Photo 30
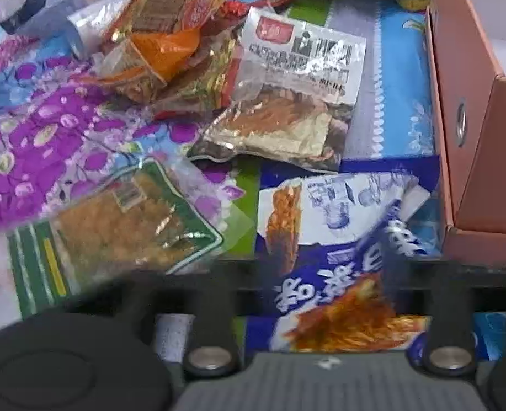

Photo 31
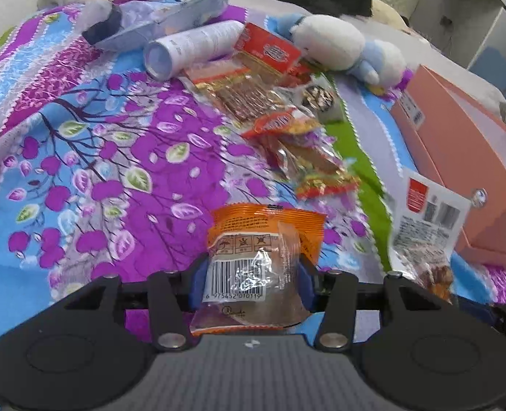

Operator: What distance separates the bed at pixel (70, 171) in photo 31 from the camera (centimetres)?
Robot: ~19.2 centimeters.
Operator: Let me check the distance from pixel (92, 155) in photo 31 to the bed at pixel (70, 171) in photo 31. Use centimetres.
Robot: ~2.4 centimeters.
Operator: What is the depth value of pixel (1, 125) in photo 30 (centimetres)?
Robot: ~34.0 centimeters.
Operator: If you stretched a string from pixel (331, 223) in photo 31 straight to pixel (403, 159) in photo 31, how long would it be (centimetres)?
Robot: ~19.9 centimeters.
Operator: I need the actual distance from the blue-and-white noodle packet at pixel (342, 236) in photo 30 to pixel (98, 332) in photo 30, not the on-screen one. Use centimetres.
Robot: ~17.1 centimeters.
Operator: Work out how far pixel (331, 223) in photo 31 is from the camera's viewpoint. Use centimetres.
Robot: ~23.6 centimeters.
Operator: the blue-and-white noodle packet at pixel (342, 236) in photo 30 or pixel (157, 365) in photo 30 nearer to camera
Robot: Pixel (157, 365) in photo 30.
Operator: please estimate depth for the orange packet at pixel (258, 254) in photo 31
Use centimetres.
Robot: ~13.0 centimeters.
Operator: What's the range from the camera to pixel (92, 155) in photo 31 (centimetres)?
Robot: ~20.6 centimeters.
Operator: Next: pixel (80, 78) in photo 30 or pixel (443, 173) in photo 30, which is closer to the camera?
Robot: Pixel (443, 173) in photo 30.
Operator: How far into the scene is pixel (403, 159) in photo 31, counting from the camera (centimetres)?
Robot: ~34.6 centimeters.
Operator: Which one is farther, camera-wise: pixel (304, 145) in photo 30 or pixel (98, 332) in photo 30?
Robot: Pixel (304, 145) in photo 30.
